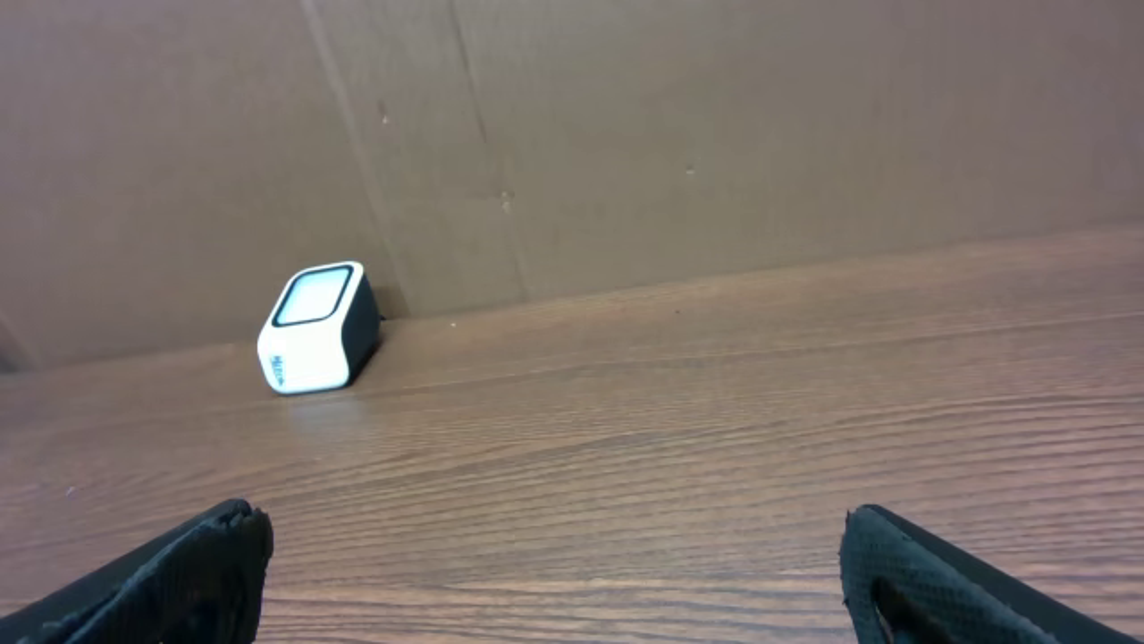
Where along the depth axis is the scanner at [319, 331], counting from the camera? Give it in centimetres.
Maybe 54.7 centimetres.
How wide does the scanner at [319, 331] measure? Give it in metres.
Approximately 0.124 metres.
